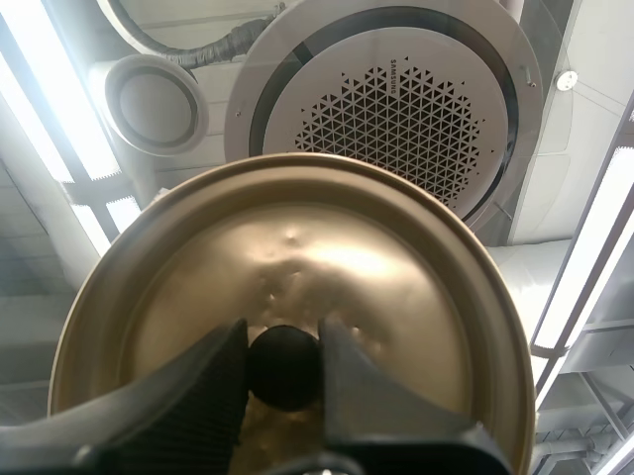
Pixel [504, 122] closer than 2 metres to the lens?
yes

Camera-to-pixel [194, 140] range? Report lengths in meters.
1.19 metres

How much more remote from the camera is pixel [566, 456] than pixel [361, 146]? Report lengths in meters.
1.86 metres

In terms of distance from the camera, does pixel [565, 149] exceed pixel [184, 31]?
no

